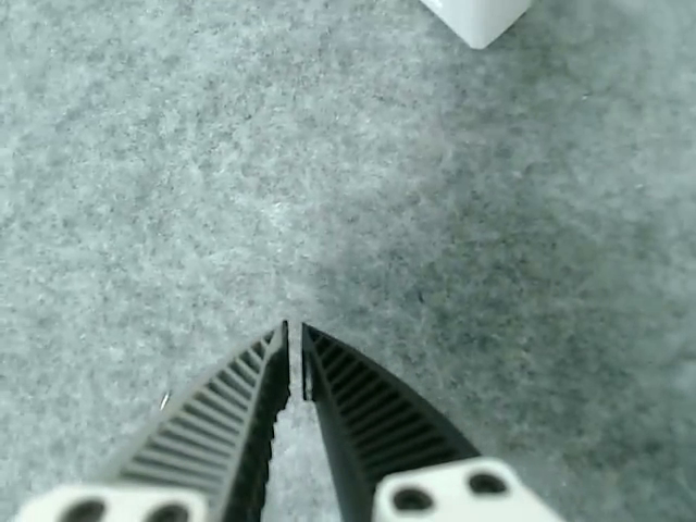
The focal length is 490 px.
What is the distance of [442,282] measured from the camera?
14.0 centimetres

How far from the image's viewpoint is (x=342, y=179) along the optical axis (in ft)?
0.49

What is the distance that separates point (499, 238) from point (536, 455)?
0.192ft

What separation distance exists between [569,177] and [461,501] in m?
0.10

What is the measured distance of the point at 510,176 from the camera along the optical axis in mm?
139

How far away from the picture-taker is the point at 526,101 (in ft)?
0.46

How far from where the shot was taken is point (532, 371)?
13.3 cm

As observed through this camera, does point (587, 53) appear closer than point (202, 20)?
Yes

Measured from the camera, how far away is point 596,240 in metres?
0.13

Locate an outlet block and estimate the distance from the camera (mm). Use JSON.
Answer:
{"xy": [480, 16], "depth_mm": 128}

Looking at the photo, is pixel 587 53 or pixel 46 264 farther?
pixel 46 264

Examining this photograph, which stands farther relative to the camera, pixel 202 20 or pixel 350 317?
pixel 202 20

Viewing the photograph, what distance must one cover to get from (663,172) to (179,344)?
14.8 centimetres

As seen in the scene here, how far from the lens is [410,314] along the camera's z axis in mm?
141

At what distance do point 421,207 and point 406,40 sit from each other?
0.169ft

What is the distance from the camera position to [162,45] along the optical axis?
168mm

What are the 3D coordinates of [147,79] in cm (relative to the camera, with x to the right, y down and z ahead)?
(-6.7, -6.2, 16.7)

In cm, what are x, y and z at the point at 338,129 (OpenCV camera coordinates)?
(-0.2, -4.1, 15.1)
